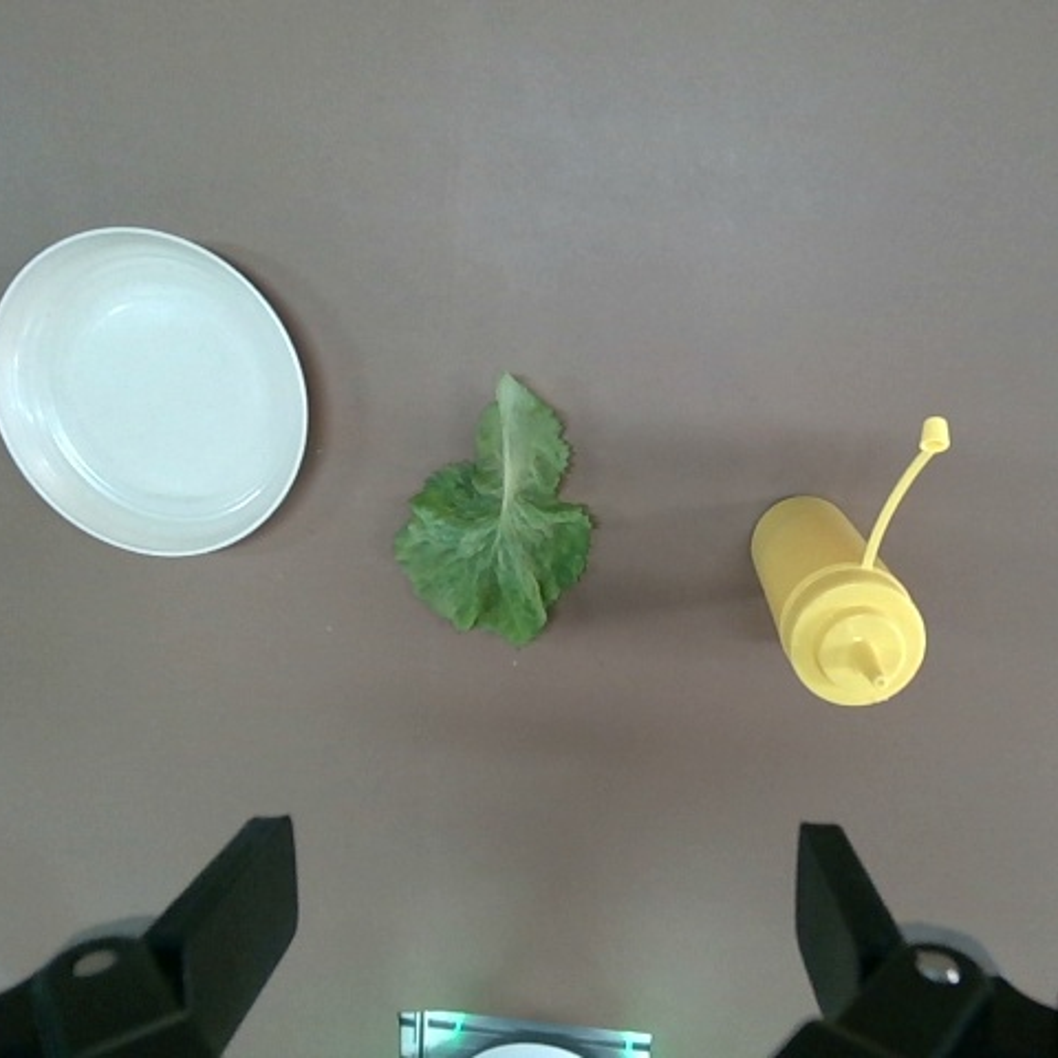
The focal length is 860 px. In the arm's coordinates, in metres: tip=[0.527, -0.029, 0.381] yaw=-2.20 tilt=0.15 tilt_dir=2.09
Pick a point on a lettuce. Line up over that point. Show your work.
Lettuce: pixel (490, 549)
Going straight down, the gripper lands at: (624, 475)
Offset right in the picture ≈ -0.084 m
Offset up in the picture ≈ -0.044 m
Picture right, in the arm's axes = (cos(yaw), sin(yaw)) = (cos(-2.20), sin(-2.20)) = (-0.589, -0.808)
Picture up, in the arm's axes = (-sin(yaw), cos(yaw)) = (0.808, -0.589)
Move = offset right × picture right + offset up × picture up = -0.084 × (-0.589, -0.808) + (-0.044) × (0.808, -0.589) = (0.014, 0.094) m
New position = tip + move = (0.527, -0.029) + (0.014, 0.094) = (0.541, 0.065) m
Length of the move = √(0.014² + 0.094²) = 0.095 m
Lined up already (within 0.02 m)? 0.095 ≥ 0.02, so no
